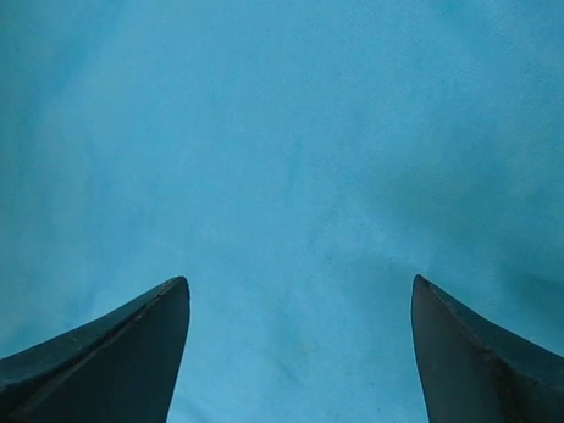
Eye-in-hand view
depth check: the surface at 83,333 vs the surface at 224,226, which is farther
surface at 224,226
From where the camera stands, is the surface at 26,371 or the surface at 444,71 closer?
surface at 26,371
Which object, the surface at 155,145 or the surface at 462,352, has more distance to the camera?
surface at 155,145
What's the distance to the surface at 318,345 from the camera position (cm)? Round it. Leave out the unit.
23
